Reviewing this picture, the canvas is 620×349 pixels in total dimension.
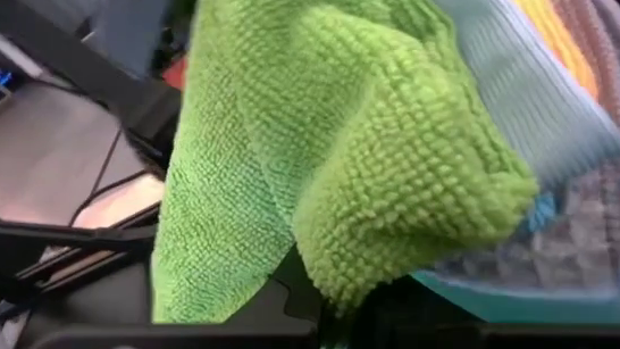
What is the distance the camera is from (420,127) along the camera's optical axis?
0.213 ft

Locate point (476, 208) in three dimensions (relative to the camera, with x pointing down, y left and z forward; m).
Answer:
(0.006, -0.028, 0.063)

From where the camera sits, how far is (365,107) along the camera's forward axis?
0.231 ft

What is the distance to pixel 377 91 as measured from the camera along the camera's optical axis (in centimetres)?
6.9

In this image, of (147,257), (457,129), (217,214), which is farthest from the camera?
(147,257)

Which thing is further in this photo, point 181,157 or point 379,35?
point 181,157

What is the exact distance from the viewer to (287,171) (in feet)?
0.28

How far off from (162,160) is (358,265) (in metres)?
0.33

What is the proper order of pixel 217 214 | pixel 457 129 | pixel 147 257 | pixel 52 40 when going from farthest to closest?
pixel 147 257
pixel 52 40
pixel 217 214
pixel 457 129

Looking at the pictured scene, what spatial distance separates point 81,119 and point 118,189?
3.99 meters

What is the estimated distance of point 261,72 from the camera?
81mm

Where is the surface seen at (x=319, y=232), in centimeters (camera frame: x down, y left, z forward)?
(1.2, -0.2, 7.4)

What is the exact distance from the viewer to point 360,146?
0.07 m

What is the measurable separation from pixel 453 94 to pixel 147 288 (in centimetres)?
45.4

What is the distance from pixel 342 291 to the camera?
71 mm

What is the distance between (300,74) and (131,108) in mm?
319

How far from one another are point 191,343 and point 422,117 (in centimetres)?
5.1

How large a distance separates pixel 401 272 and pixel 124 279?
489mm

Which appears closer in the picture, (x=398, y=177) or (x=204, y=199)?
(x=398, y=177)

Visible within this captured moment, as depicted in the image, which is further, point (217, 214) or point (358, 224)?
point (217, 214)

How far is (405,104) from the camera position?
66 mm

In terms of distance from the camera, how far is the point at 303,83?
78 millimetres

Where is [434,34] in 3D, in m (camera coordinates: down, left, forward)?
(-0.028, -0.025, 0.075)
